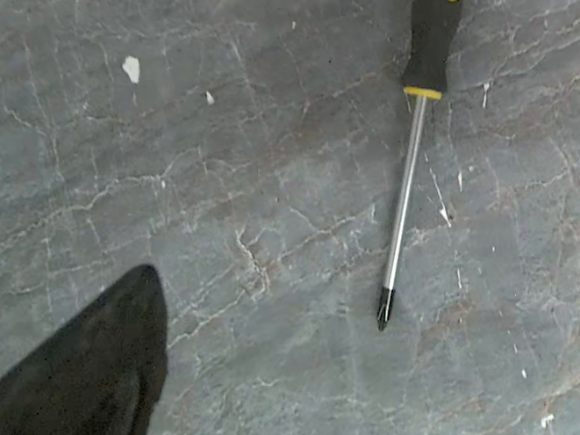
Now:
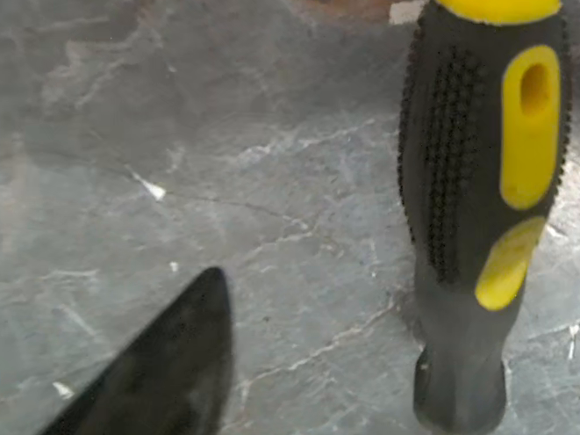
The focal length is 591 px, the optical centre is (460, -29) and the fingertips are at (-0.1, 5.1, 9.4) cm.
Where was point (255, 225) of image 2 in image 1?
[338, 5]
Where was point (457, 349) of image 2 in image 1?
[427, 20]
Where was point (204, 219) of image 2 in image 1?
[316, 0]
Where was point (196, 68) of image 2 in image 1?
out of view
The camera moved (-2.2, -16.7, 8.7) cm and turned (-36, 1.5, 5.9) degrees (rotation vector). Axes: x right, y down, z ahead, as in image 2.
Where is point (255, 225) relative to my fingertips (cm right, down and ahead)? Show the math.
Same point in image 1: (338, 5)
Lens distortion: small
Corrected for the turn = (338, 5) rotated by (36, -1.5, -5.9) degrees = (281, -391)
Disparity in y = -391 - 225 = -616 px
Pixels from centre = -391 - (-29) = -362 px
Depth = (focal length × move down - pixels from centre × move ahead) / disparity = (591 × (-16.7) - (-362) × 8.7) / (-616) = (-9869.7 - (-3149.4)) / (-616) = -6720.3 / (-616) = 10.9 cm
Right of the camera ≈ -3.8 cm
Down from the camera ≈ 4.4 cm
Offset = (right, down, depth) - fingertips = (-3.8, 4.4, 10.9) - (-0.1, 5.1, 9.4) = (-3.7, -0.7, 1.5) cm
Between the fingers? no
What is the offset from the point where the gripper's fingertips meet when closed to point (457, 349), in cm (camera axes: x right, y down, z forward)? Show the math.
Same point in image 1: (427, 20)
Lens distortion: small
Corrected for the turn = (427, 20) rotated by (36, -1.5, -5.9) degrees = (388, -382)
Disparity in y = -382 - 349 = -731 px
Pixels from centre = -382 - (-29) = -353 px
Depth = (focal length × move down - pixels from centre × move ahead) / disparity = (591 × (-16.7) - (-353) × 8.7) / (-731) = (-9869.7 - (-3071.1)) / (-731) = -6798.6 / (-731) = 9.3 cm
Right of the camera ≈ 0.0 cm
Down from the camera ≈ 5.6 cm
Offset = (right, down, depth) - fingertips = (0.0, 5.6, 9.3) - (-0.1, 5.1, 9.4) = (0.1, 0.5, -0.1) cm
Between the fingers? yes
